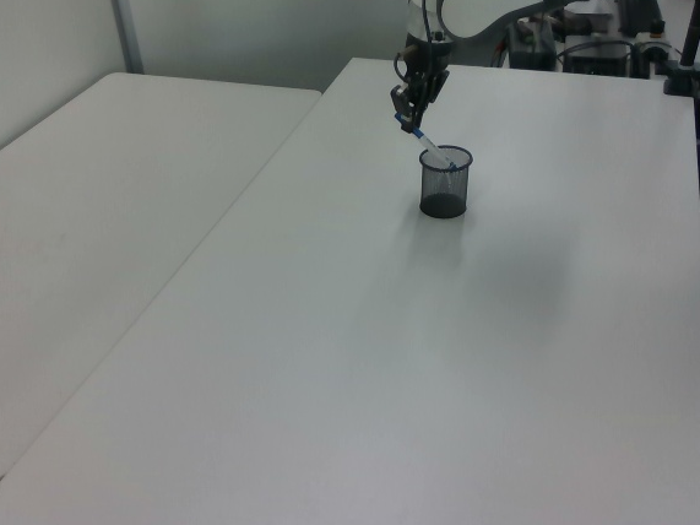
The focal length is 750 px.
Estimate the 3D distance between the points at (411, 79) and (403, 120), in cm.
9.1
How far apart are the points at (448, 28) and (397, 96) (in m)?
0.201
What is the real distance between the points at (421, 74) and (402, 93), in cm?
4.4
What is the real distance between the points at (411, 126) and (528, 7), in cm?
35.7
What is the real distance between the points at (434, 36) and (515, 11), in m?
0.188
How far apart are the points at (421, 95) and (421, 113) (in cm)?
5.9
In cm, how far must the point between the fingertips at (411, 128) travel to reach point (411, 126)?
2.2
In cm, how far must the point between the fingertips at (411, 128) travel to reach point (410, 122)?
3.0
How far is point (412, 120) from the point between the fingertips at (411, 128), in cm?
3.1
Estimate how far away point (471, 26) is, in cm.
100.0
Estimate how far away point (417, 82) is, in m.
1.215
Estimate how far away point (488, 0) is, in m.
0.975
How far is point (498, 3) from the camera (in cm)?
97.2
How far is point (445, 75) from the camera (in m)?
1.273
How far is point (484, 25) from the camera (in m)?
0.994
